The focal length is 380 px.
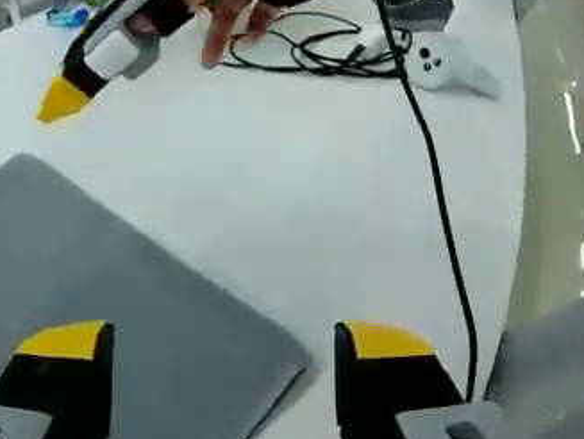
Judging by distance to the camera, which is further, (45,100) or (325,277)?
(325,277)

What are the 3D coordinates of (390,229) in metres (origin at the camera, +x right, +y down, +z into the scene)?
(0.080, 0.010, 0.304)

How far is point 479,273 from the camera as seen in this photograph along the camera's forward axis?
0.895 ft

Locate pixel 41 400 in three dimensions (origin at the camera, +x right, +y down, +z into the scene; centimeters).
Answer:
(-5.2, 4.3, 6.4)

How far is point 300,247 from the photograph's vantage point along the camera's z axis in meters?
0.292

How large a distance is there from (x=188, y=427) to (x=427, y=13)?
638mm

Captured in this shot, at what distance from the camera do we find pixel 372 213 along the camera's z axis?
31.5 cm

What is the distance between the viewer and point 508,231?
0.301 m

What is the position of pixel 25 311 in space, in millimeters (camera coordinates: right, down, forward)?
(-195, 79, 229)

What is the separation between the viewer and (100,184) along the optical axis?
0.329 metres

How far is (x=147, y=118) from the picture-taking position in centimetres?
40.6

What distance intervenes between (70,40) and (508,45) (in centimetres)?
88.3

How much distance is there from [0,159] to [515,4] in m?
1.292

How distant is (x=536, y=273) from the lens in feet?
4.241

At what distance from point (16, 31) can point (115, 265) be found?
870mm

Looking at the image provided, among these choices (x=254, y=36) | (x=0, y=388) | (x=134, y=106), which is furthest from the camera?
(x=134, y=106)

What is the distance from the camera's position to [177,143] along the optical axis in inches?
14.76

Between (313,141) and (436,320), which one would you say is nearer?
(436,320)

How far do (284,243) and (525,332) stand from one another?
201 millimetres

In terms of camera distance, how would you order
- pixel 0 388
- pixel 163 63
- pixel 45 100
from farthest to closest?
1. pixel 163 63
2. pixel 45 100
3. pixel 0 388

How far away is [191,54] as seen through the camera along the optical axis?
1.727 ft

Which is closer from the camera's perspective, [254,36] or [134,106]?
[254,36]

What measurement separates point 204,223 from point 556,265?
158.1 cm
